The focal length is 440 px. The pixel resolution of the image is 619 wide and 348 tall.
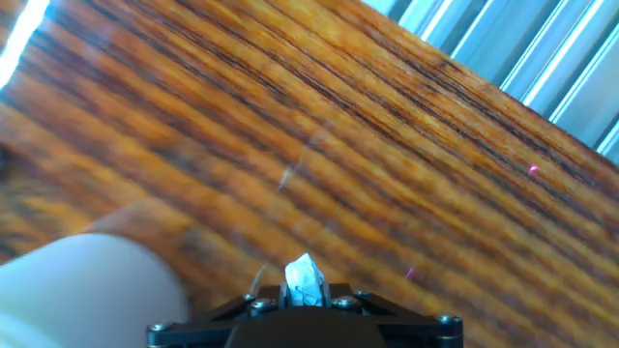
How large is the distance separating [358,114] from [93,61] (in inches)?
6.94

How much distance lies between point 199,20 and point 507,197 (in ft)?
0.755

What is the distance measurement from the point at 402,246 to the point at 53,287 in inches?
8.12

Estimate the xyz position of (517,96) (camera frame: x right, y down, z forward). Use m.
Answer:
(0.131, -0.047, 0.279)

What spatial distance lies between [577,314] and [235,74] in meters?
0.281

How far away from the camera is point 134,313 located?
0.253 m

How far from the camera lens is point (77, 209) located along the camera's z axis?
303mm

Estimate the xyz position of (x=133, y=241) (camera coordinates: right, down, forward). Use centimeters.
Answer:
(-12.4, 4.9, 30.4)

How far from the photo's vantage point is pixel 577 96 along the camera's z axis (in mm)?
278

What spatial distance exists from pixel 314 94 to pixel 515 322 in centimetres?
20.6

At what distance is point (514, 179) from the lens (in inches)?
11.27

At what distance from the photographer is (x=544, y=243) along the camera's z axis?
29.1 centimetres

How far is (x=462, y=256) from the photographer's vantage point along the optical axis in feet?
0.969

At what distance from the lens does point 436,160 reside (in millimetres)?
287

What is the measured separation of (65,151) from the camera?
0.297 metres

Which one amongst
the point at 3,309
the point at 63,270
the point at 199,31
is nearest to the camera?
the point at 3,309

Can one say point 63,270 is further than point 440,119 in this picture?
No

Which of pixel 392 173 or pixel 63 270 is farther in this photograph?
pixel 392 173

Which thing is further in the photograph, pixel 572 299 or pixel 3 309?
pixel 572 299

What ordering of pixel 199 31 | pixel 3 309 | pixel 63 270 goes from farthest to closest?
pixel 199 31 > pixel 63 270 > pixel 3 309

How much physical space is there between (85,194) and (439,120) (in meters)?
0.243

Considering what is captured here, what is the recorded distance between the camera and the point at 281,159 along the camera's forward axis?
0.955 feet

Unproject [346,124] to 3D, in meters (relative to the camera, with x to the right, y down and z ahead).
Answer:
(0.022, -0.030, 0.286)
